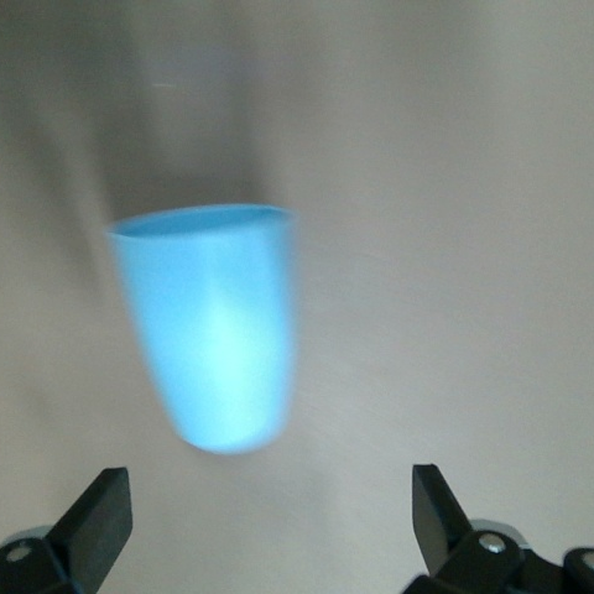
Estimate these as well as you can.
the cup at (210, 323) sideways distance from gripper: Left by 28 mm
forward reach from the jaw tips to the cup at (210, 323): 44 mm
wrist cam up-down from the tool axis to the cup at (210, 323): Up by 45 mm
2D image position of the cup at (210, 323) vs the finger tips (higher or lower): Higher
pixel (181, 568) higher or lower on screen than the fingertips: Lower
